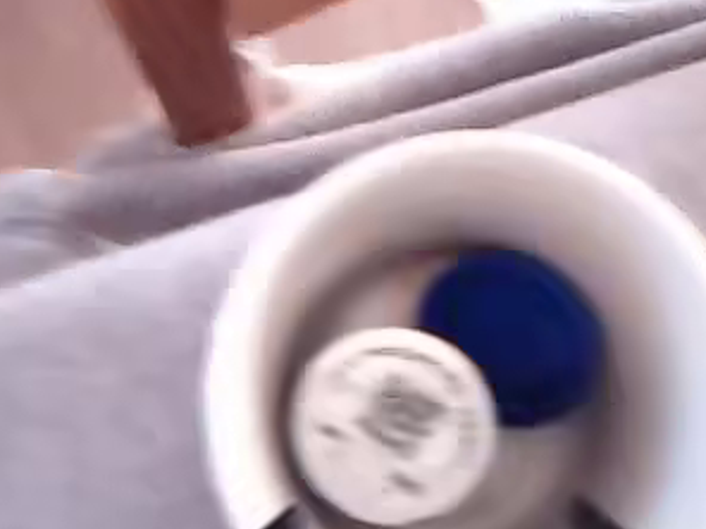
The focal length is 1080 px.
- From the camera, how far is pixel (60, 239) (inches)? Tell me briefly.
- Roughly 12.8 in.
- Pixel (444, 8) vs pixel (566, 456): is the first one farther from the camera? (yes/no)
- Yes
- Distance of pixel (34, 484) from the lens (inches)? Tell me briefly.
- Close to 9.2 in.
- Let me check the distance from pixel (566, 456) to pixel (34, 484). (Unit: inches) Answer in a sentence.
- It comes to 4.5 in.
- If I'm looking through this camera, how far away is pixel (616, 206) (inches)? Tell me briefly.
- Somewhere near 7.2 in.
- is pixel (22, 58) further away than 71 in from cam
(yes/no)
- No
